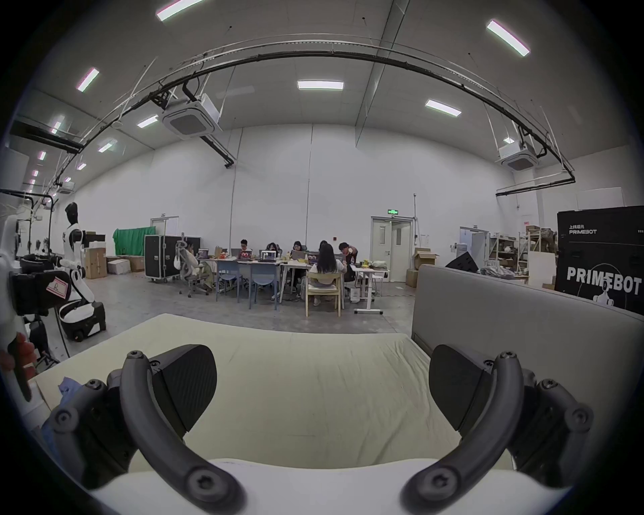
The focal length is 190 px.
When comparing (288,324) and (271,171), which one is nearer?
(288,324)

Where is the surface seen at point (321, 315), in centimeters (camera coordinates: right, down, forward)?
(-1.2, 95.5, 307.7)

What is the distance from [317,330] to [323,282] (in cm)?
85.2

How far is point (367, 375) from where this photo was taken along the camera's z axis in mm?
795

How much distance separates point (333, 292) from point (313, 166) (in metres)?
4.653

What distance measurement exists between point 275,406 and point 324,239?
5606 mm

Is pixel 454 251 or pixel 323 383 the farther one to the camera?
pixel 454 251

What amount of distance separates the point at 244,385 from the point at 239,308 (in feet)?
8.752

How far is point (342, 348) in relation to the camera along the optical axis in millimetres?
1060

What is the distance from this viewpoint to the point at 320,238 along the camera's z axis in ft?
19.829

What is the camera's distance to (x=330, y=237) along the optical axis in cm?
605.3

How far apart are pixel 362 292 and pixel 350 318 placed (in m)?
1.128

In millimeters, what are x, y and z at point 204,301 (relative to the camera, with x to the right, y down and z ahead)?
(-2296, 849, 3214)

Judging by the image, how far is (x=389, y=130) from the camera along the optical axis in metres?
5.821

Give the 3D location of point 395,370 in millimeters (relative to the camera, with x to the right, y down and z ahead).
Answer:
(372, 572, 810)

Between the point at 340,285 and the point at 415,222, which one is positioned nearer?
the point at 340,285

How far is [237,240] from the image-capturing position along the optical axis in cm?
599.5

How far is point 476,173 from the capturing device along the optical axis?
234.99 inches

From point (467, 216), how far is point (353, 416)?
8.259 meters

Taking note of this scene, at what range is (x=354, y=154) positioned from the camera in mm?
5911

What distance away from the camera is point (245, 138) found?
579.1cm

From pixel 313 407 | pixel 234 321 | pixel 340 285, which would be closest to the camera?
pixel 313 407

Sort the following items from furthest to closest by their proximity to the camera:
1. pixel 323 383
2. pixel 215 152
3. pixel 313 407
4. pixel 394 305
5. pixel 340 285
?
pixel 215 152 → pixel 394 305 → pixel 340 285 → pixel 323 383 → pixel 313 407
